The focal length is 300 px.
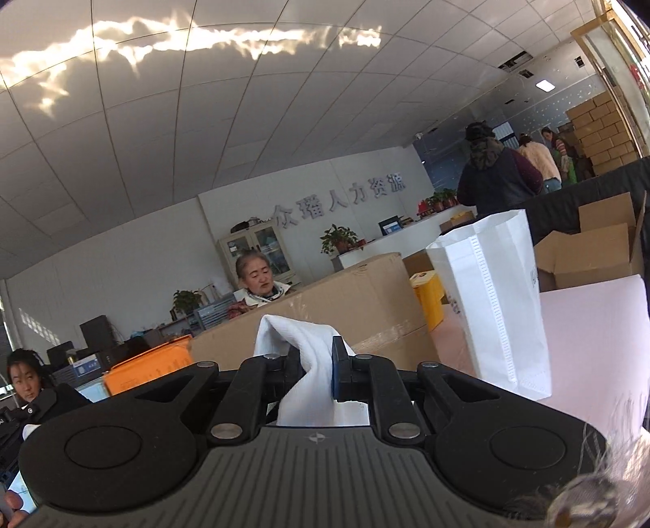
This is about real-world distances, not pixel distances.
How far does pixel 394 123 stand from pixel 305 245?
2.481 meters

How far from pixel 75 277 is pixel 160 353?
4125 mm

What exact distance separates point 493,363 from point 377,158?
5.864 m

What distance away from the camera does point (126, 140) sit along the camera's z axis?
211.5 cm

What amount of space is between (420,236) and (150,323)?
11.964 feet

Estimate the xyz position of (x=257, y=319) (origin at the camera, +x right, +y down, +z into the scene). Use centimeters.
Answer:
(-9.6, 8.3, 50.3)

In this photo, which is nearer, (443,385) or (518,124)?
(443,385)

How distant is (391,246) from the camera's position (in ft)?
10.843

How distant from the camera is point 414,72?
9.475 ft

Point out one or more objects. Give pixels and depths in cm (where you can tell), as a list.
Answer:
- soft white cloth (310, 358)
- big cardboard box (325, 313): 51.1 cm

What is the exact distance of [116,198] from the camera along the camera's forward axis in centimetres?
293.1

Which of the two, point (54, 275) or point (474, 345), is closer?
point (474, 345)

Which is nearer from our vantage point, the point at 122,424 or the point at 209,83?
the point at 122,424

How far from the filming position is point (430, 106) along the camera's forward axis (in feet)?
13.408

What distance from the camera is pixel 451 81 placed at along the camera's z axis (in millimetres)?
3308

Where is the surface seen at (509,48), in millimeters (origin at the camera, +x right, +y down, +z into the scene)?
(2534, -2884, 2517)

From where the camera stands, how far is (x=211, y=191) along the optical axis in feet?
13.969

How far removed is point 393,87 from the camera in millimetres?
3164
